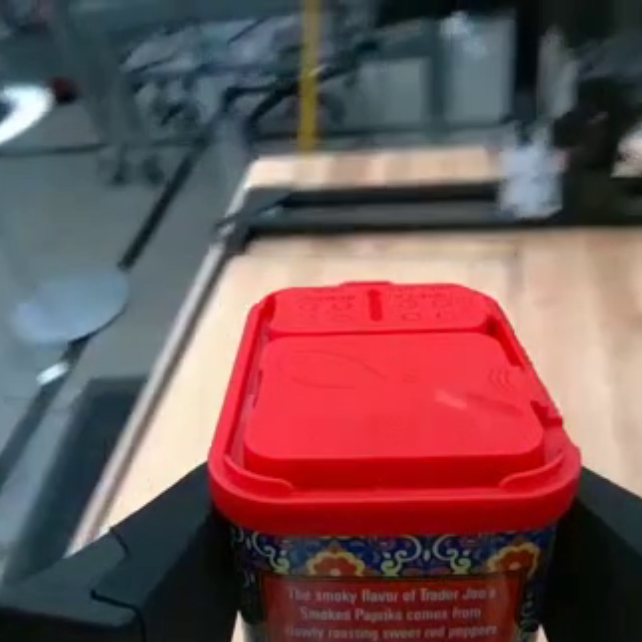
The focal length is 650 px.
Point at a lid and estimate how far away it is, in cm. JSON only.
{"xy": [391, 437], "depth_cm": 7.9}
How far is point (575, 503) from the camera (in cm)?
8.2
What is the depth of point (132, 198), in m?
2.678
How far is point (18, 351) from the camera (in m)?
2.078
